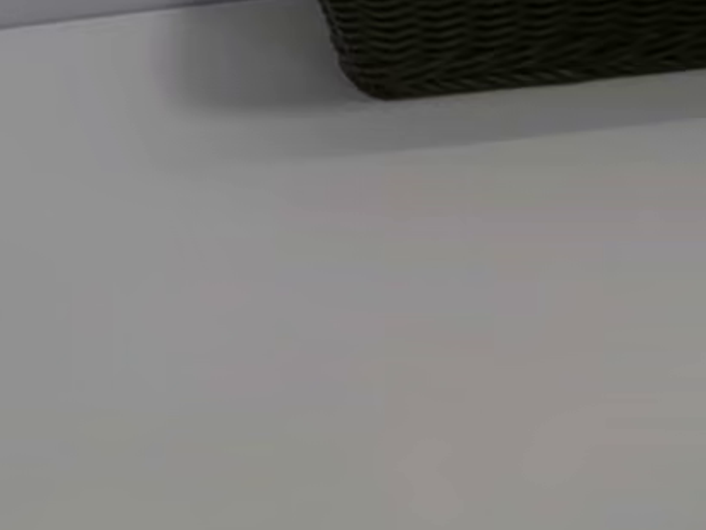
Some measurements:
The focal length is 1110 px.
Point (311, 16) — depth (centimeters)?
60.5 centimeters

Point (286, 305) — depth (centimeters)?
36.9 centimeters

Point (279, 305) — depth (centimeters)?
36.9 centimeters

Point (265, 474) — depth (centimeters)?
29.7 centimeters

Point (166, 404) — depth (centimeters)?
32.8 centimeters

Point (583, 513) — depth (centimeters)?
27.6 centimeters

